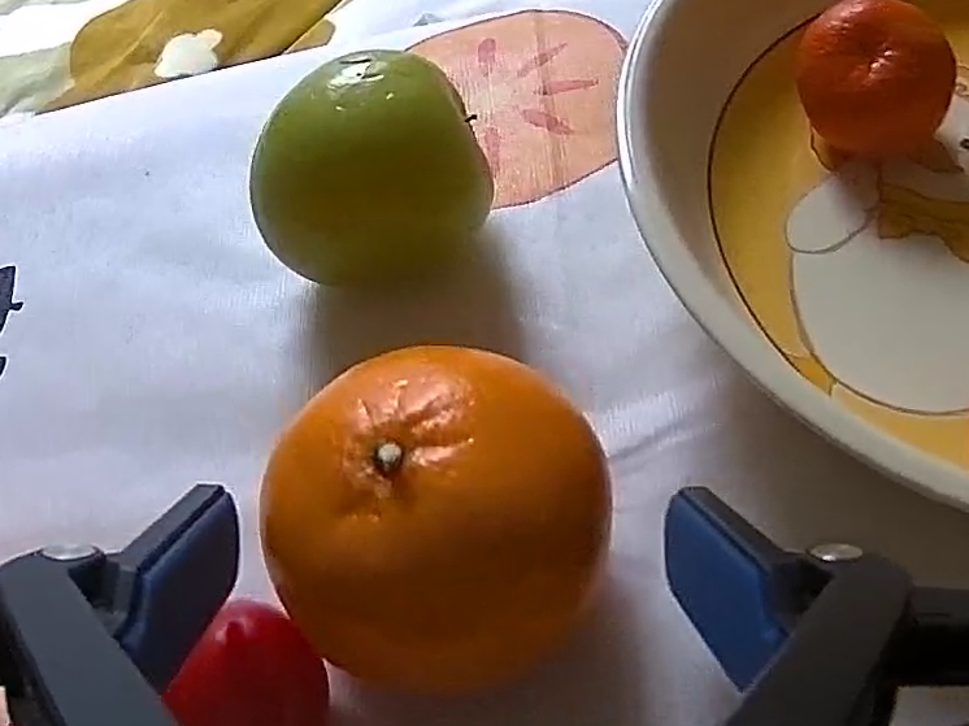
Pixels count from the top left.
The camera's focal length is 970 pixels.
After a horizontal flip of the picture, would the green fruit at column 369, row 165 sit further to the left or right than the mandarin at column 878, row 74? Right
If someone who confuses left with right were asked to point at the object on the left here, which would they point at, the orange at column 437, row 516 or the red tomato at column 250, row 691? The orange
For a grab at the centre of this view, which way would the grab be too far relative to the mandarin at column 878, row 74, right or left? Left
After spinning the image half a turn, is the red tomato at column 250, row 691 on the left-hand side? No
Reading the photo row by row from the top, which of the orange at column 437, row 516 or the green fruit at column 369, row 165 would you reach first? The green fruit
